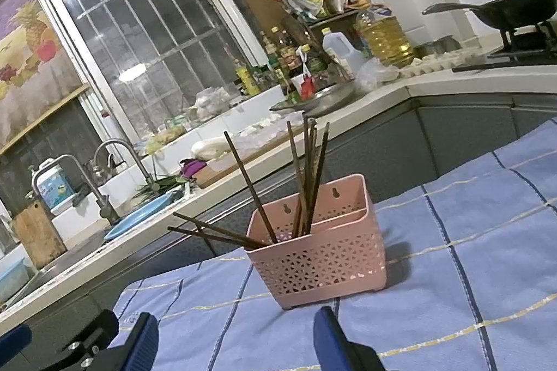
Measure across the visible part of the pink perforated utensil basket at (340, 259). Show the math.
True size ≈ 16.3 cm
Edges: (254, 266), (379, 228)
Size in the image = √((379 − 254)² + (266 − 228)²) = 131 px
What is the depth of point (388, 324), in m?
0.335
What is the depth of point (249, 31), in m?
1.315
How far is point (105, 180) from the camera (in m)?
1.349
